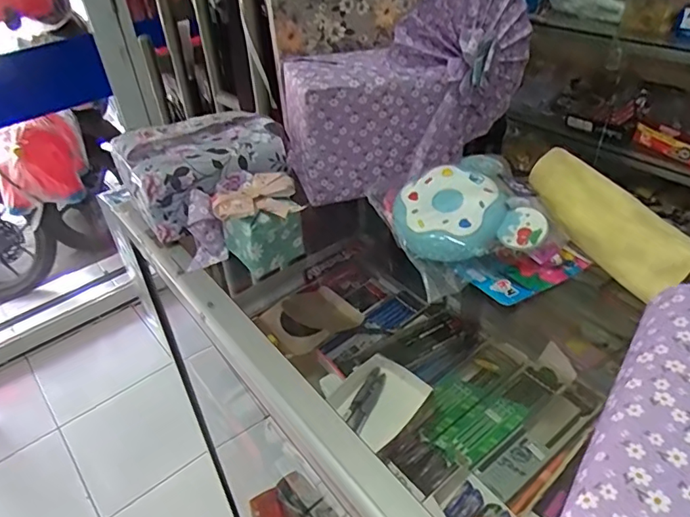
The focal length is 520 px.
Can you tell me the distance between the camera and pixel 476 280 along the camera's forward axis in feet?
1.52

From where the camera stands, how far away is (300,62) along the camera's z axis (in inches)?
22.26

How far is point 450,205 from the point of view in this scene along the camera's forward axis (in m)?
0.49

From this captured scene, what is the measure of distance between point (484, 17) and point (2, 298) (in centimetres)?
183.5

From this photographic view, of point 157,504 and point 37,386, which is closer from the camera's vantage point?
point 157,504

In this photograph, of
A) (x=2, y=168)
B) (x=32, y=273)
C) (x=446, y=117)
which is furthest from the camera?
(x=32, y=273)

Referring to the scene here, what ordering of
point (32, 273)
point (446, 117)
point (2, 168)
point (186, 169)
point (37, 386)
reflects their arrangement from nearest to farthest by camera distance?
point (186, 169), point (446, 117), point (2, 168), point (37, 386), point (32, 273)

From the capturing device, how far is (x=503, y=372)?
2.099ft

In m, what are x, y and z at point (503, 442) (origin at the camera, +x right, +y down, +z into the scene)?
(0.171, 0.200, 0.566)

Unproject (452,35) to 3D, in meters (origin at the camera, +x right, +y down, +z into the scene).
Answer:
(0.109, -0.227, 0.530)

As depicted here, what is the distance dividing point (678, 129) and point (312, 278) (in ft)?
2.59

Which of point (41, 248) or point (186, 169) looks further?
point (41, 248)

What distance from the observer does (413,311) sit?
2.358 feet

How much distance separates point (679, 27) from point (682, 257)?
80.4 cm

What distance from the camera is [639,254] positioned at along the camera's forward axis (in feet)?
1.40

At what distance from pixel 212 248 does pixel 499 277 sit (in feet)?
0.90

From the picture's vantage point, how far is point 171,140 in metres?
0.52

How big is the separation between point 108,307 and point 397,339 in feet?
4.77

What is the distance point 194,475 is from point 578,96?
1391mm

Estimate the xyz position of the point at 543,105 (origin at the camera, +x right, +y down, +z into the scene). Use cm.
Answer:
(49.7, -38.4, 130.8)

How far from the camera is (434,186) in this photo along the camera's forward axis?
511mm

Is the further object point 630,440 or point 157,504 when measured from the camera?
point 157,504

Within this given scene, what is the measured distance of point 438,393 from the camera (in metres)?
0.62
